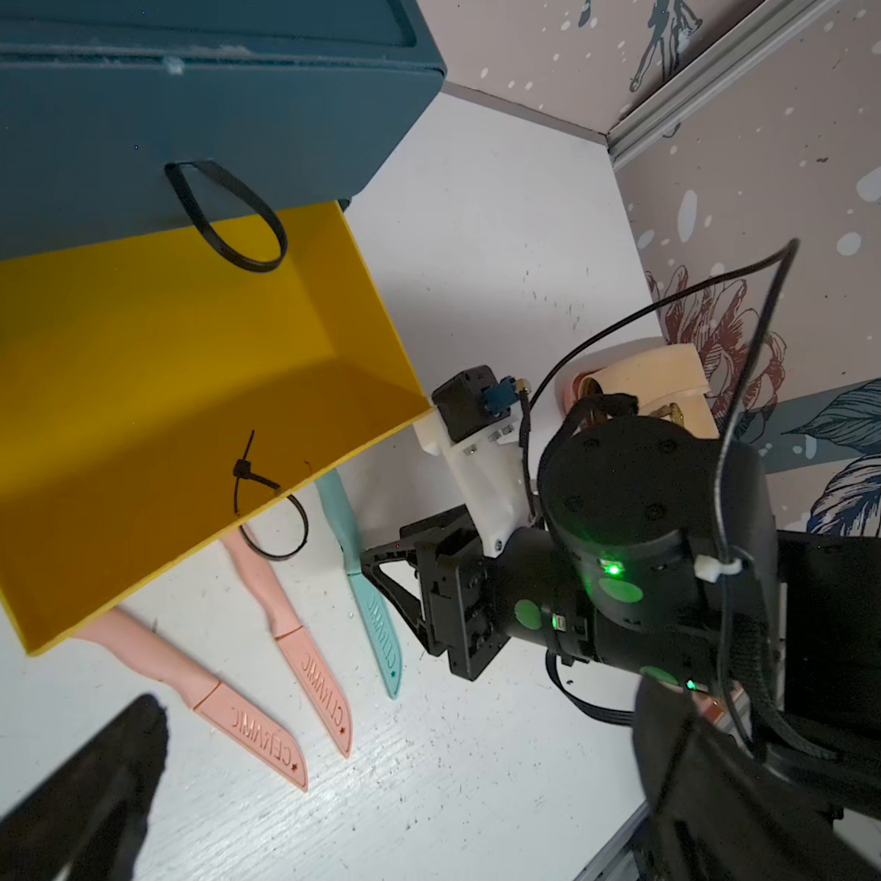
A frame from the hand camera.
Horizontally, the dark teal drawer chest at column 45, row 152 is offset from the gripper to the left.
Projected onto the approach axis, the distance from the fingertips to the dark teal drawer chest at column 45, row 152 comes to 8.3 cm.
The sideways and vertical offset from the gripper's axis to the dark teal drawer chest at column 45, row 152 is 9.3 cm left and 9.1 cm up.
